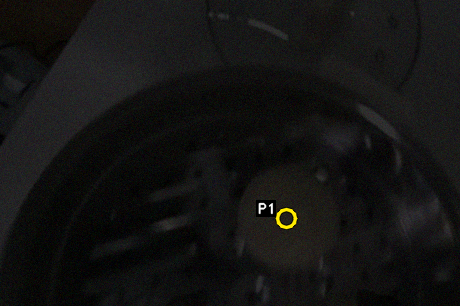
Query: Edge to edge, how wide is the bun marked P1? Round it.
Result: About 3 inches.
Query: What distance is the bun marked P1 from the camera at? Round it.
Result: About 11 inches.
